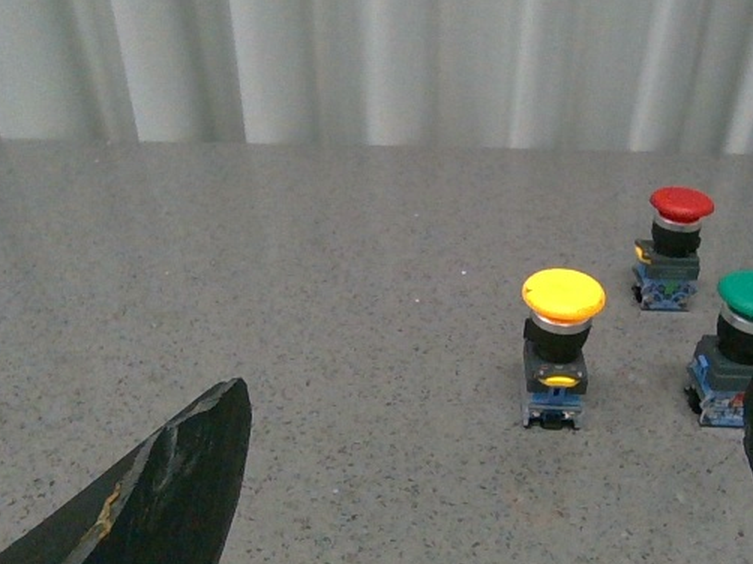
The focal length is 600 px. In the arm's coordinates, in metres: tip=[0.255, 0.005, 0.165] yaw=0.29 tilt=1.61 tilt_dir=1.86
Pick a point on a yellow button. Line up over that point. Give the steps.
Yellow button: pixel (564, 297)
Where the gripper would land: below the image
Offset right in the image ~ 0.052 m
Offset up in the image ~ 0.154 m
Image right, in the arm's axes = (cos(yaw), sin(yaw)) = (cos(0.29), sin(0.29)) = (0.958, 0.286)
Image up, in the arm's axes = (-sin(yaw), cos(yaw)) = (-0.286, 0.958)
Move = offset right * image right + offset up * image up = 0.052 * (0.958, 0.286) + 0.154 * (-0.286, 0.958) = (0.006, 0.162) m
New position = tip + move = (0.255, 0.005) + (0.006, 0.162) = (0.261, 0.167) m
Length of the move = sqrt(0.006**2 + 0.162**2) = 0.162 m
Lined up to begin with (within 0.02 m)? 0.162 >= 0.02, so no
